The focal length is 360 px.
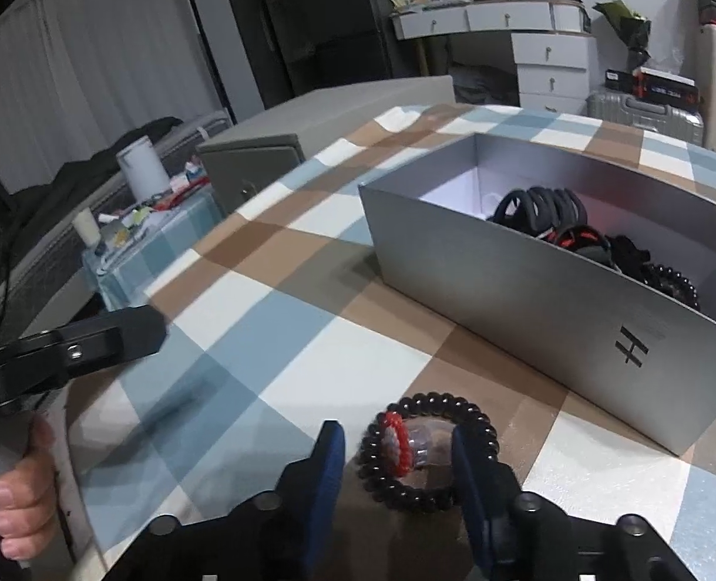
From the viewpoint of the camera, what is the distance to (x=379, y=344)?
0.179 m

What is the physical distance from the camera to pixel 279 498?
0.236ft

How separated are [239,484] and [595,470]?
0.482 feet

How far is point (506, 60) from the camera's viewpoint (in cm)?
162.3

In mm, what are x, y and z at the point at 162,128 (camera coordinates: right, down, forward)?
(-1253, -1058, 1895)

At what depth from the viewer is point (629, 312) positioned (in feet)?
0.287

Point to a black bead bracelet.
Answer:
[429,450]

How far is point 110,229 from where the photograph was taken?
0.857 meters

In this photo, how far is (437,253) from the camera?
0.155 m

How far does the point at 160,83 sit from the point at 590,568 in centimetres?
350.7

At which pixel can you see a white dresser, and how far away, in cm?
(548,54), 116.6 cm

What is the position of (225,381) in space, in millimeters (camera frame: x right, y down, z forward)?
(-75, 49, 189)

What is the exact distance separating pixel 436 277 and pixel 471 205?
0.094 meters

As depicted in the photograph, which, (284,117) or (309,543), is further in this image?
(284,117)

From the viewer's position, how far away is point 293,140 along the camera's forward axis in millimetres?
436

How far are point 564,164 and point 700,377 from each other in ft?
0.455

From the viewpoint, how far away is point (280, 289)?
0.241 meters

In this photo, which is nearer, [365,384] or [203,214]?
[365,384]

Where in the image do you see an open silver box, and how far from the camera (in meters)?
[566, 306], 0.109 meters

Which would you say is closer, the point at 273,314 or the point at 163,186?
the point at 273,314
